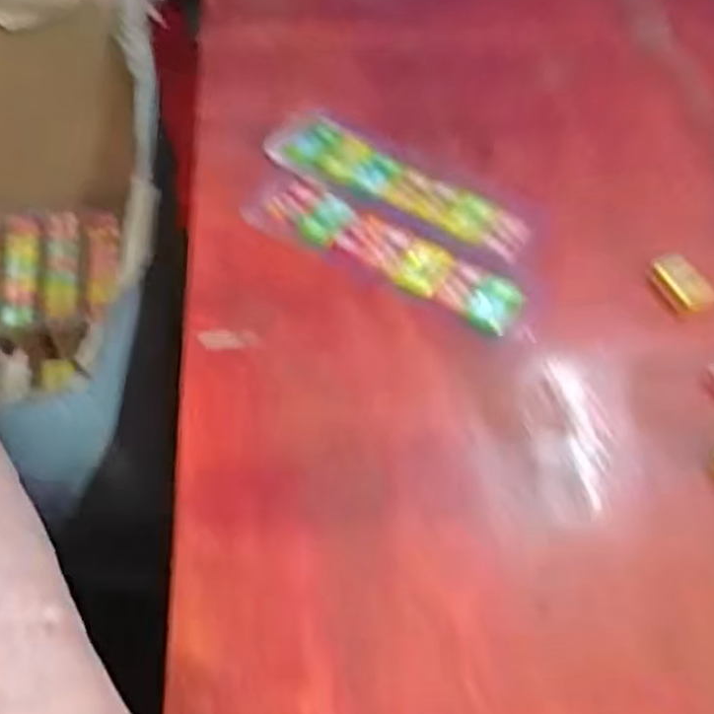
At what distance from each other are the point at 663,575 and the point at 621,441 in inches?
2.07

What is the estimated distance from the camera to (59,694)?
0.619 feet

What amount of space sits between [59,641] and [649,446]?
21.9cm

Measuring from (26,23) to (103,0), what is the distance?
64mm

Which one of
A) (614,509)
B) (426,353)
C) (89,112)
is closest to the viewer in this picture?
(614,509)

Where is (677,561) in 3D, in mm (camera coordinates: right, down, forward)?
(110, 70, 271)

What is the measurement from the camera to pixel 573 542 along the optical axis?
0.898ft

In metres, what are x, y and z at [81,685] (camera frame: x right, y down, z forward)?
(-0.071, 0.084, 0.194)

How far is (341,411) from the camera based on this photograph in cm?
30.0

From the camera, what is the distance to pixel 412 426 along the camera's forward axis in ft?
0.973

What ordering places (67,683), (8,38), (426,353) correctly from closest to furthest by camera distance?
1. (67,683)
2. (426,353)
3. (8,38)

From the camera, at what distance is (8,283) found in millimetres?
641

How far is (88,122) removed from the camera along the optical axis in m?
0.631

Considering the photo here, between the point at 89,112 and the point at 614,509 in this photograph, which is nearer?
the point at 614,509

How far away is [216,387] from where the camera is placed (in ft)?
0.998

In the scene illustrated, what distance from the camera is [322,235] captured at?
341 millimetres

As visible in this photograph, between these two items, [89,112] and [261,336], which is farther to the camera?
[89,112]

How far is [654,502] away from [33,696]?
216 millimetres

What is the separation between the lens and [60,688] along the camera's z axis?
7.48 inches

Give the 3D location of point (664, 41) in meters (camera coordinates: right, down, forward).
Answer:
(0.180, -0.185, 0.454)

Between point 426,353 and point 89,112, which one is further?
point 89,112

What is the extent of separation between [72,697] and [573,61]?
0.402 meters

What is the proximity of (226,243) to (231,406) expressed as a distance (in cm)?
8.2
